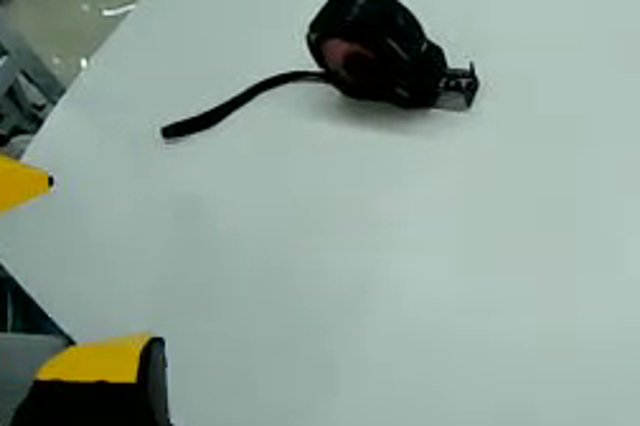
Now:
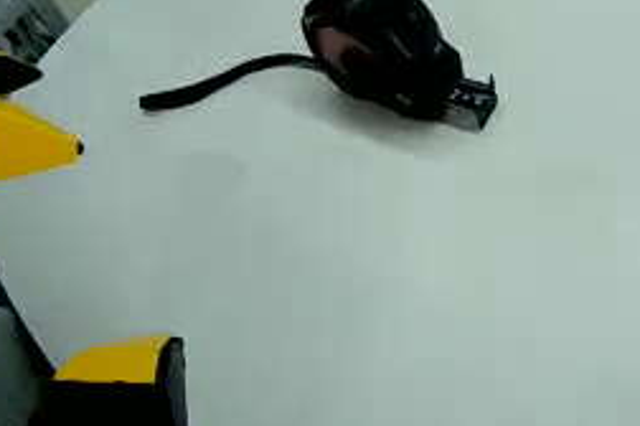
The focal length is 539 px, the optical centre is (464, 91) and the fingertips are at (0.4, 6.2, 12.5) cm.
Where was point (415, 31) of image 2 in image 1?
[405, 34]
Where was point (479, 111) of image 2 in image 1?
[465, 93]
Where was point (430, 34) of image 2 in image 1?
[417, 34]
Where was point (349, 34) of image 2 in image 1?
[351, 41]
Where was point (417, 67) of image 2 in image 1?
[411, 64]
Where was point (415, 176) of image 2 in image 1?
[415, 168]
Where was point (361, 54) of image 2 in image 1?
[363, 57]
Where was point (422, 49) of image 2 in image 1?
[413, 48]
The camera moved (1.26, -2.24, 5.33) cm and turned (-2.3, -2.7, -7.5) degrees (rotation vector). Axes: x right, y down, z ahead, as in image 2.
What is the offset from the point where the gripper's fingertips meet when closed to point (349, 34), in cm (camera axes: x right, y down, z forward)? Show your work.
Same point in image 1: (351, 41)
Lens distortion: small
With the camera's turn undone = (351, 41) rotated by (2.3, 2.7, 7.5) degrees = (386, 7)
Parallax in x = 386 - 349 = 37 px
Pixels from centre = 386 - 464 = -78 px
Depth = (focal length · move right - pixels from centre · move ahead) / parallax = (539 · 1.26 - (-78) · 5.33) / 37 = (679.14 - (-415.74)) / 37 = 1094.88 / 37 = 29.6 cm
Right of the camera ≈ -6.5 cm
Down from the camera ≈ -3.2 cm
Offset = (right, down, depth) - fingertips = (-6.5, -3.2, 29.6) - (0.4, 6.2, 12.5) = (-6.9, -9.4, 17.1) cm
Is that point where the fingertips would close? no
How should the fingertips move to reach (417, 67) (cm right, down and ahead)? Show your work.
Same point in image 1: (411, 64)
Lens distortion: small
With the camera's turn undone = (411, 64) rotated by (2.3, 2.7, 7.5) degrees = (442, 37)
Parallax in y = 37 - 67 = -30 px
Pixels from centre = 37 - 91 = -54 px
Depth = (focal length · move down - pixels from centre · move ahead) / parallax = (539 · (-2.24) - (-54) · 5.33) / (-30) = (-1207.36 - (-287.82)) / (-30) = -919.54 / (-30) = 30.7 cm
Right of the camera = (x - centre x) · depth / focal length = (417 - 464) · 30.7 / 539 = -2.7 cm
Down from the camera = (y - centre y) · depth / focal length = (67 - 91) · 30.7 / 539 = -1.4 cm
Offset = (right, down, depth) - fingertips = (-2.7, -1.4, 30.7) - (0.4, 6.2, 12.5) = (-3.1, -7.6, 18.2) cm
Is that point where the fingertips would close? no
